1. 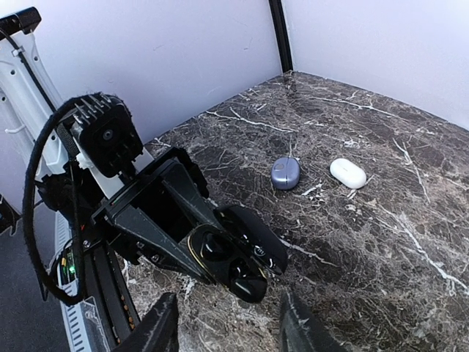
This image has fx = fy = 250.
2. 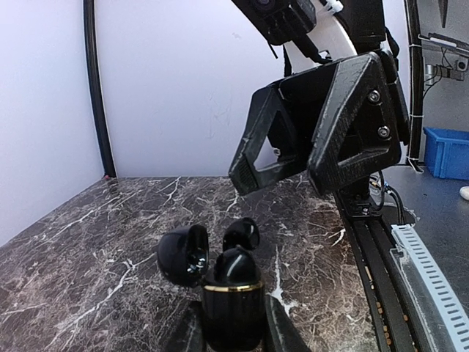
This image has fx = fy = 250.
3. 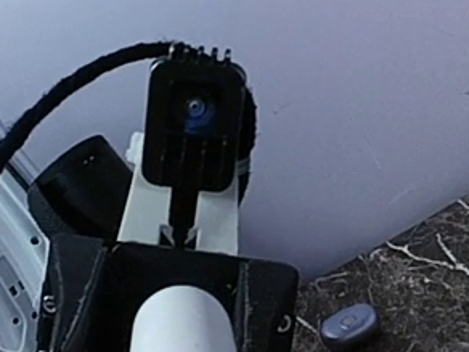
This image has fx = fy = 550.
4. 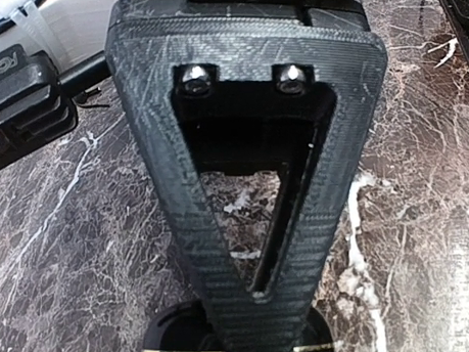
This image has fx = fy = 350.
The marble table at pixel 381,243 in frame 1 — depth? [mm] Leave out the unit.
280

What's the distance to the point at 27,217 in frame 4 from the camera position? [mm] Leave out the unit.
280

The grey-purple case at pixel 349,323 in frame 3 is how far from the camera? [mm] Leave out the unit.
533

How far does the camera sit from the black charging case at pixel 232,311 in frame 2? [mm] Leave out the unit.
69

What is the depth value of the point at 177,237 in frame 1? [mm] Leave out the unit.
212

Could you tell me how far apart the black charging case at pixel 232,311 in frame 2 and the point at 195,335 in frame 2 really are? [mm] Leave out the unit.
15

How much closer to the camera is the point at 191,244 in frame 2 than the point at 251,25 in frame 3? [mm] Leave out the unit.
580

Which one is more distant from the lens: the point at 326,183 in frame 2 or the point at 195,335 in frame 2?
point at 326,183 in frame 2

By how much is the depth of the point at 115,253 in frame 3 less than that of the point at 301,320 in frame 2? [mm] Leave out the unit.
34

